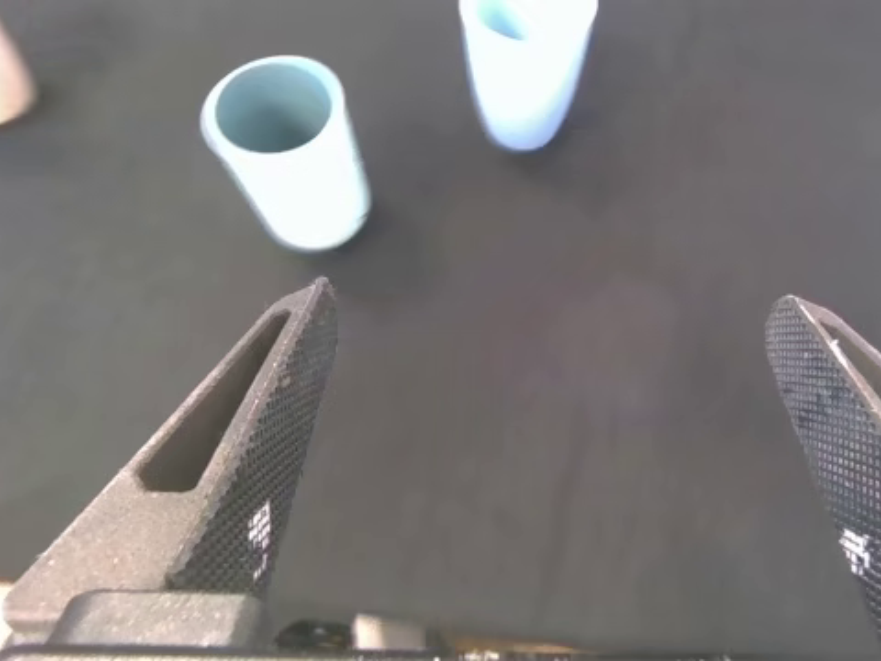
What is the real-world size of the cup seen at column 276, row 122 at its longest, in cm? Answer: 11.2
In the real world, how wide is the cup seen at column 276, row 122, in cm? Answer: 6.9
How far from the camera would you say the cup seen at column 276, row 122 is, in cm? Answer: 35.8
